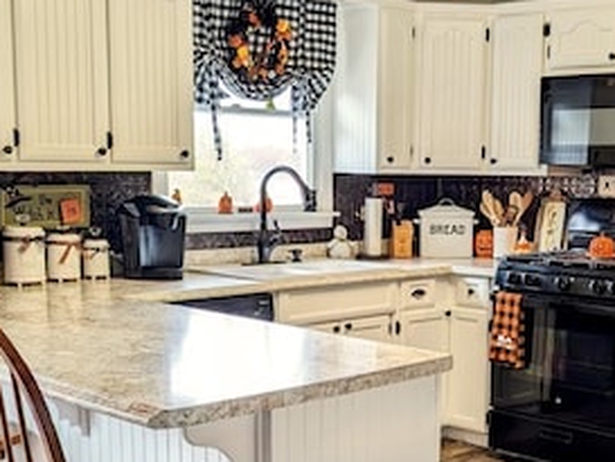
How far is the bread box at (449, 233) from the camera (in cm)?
517.6
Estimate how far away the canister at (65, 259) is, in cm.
370.9
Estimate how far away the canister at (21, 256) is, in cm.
357.4
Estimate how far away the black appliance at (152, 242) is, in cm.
390.4
